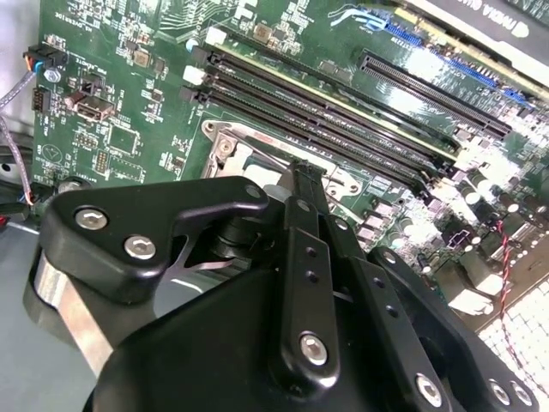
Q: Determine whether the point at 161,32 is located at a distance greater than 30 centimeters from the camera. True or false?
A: false
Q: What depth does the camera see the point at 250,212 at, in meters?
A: 0.110 meters
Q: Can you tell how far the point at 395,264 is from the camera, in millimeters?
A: 120 millimeters
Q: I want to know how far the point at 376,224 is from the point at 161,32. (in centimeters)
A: 16.4 centimeters
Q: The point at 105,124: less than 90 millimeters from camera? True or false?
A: false
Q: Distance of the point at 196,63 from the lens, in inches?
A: 6.9 inches
